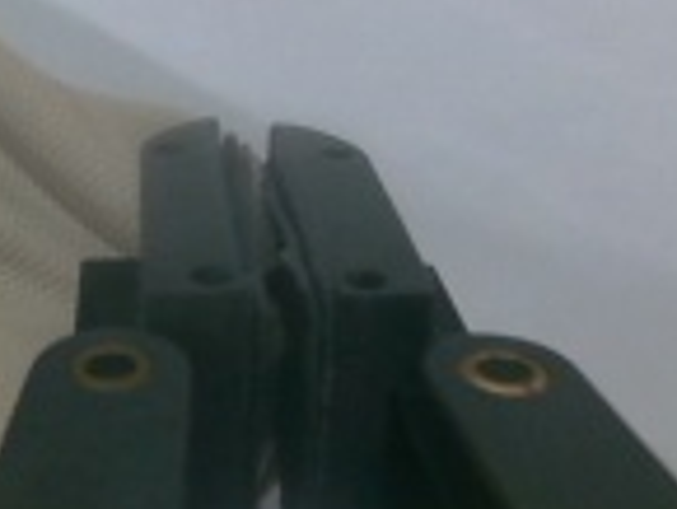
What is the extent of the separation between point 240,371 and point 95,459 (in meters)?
0.021

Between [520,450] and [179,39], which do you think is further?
[179,39]

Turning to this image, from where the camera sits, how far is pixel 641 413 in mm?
151

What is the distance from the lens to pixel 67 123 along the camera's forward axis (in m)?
0.146

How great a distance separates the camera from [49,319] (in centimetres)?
13.7

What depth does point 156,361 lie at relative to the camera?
7.0 centimetres

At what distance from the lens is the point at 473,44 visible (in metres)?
0.181

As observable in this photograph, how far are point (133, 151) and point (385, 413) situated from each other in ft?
0.251

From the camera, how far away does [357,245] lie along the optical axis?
0.087 meters

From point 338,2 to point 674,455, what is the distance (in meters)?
0.092

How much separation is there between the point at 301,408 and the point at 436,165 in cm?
9.0

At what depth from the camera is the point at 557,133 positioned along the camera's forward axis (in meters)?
0.172

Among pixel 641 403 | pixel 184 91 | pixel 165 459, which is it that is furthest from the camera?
pixel 184 91

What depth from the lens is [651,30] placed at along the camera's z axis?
0.595 feet

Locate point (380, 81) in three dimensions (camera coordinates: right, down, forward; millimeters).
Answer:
(7, -30, 177)

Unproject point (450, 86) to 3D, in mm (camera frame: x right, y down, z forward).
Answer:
(18, -29, 177)

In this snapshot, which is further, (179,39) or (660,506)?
(179,39)

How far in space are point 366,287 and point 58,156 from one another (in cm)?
7.5

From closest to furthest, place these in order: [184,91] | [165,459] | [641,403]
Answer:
[165,459] < [641,403] < [184,91]

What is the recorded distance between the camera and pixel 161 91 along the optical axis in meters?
0.176

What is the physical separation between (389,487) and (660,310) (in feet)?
0.283

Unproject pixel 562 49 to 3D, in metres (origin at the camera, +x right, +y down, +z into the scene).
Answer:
(0.037, -0.035, 0.180)
